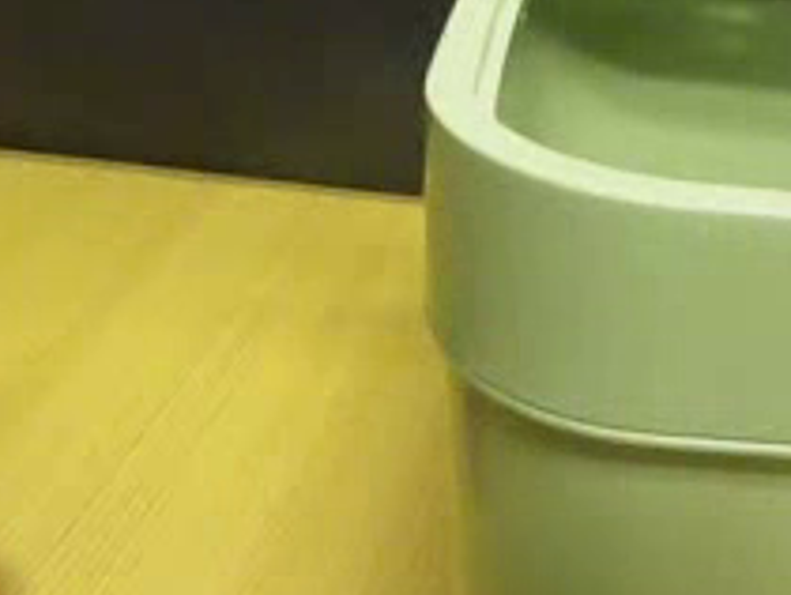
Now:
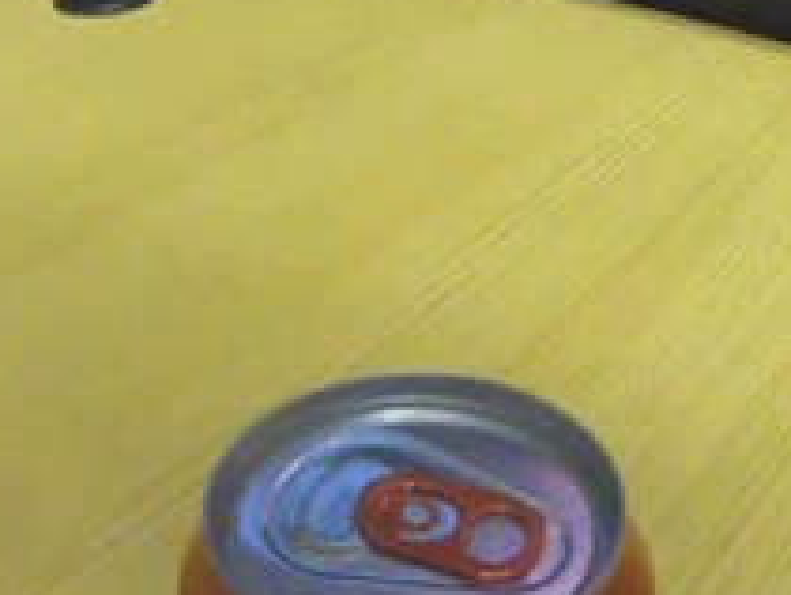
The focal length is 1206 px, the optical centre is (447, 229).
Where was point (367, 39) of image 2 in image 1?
out of view
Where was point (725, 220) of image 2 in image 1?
[109, 310]
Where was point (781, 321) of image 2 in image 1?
[137, 371]
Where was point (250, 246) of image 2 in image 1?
out of view
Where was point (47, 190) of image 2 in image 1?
out of view
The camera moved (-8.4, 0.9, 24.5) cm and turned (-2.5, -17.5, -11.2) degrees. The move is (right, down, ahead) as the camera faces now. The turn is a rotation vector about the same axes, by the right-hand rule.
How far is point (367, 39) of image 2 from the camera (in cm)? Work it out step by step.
Same point in image 1: out of view, so can't triangulate
Estimated depth: about 54.1 cm
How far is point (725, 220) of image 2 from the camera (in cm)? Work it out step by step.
Same point in image 1: (109, 310)
Lens distortion: too large to triangulate
Estimated depth: about 41.0 cm
